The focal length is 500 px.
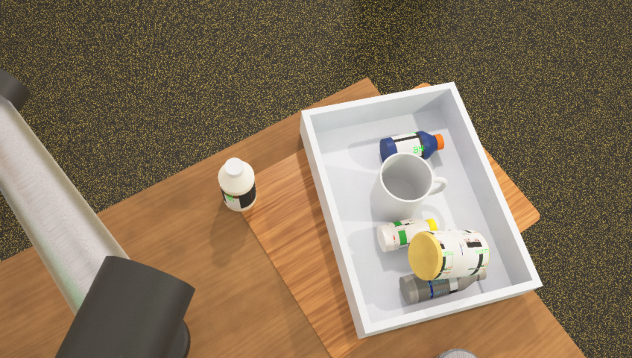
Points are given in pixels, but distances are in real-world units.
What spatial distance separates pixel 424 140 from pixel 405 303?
0.294m

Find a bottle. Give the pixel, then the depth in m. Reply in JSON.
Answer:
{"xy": [402, 233], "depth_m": 0.844}

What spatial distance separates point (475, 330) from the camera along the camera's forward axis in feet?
2.747

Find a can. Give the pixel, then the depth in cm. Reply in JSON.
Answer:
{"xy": [448, 254], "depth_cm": 73.1}

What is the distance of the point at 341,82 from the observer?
207.3cm

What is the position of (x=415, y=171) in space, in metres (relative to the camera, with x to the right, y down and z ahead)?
(0.176, -0.014, 0.879)

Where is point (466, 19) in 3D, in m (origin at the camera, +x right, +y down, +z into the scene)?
(0.687, -0.724, 2.256)

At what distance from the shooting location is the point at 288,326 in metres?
0.820

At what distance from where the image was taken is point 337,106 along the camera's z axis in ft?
2.975

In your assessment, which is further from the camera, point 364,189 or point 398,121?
point 398,121

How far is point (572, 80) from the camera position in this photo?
2158 millimetres

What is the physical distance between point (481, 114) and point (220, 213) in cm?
148.1

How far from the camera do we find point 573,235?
186.4 centimetres

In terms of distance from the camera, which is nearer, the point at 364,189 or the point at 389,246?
the point at 389,246

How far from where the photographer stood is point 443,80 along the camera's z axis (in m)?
2.112

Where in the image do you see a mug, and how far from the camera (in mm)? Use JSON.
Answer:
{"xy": [402, 184], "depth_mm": 927}

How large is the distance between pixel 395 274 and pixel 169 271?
0.387 metres

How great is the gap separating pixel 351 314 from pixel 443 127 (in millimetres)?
413

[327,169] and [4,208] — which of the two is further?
[4,208]

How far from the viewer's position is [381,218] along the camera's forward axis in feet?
2.956
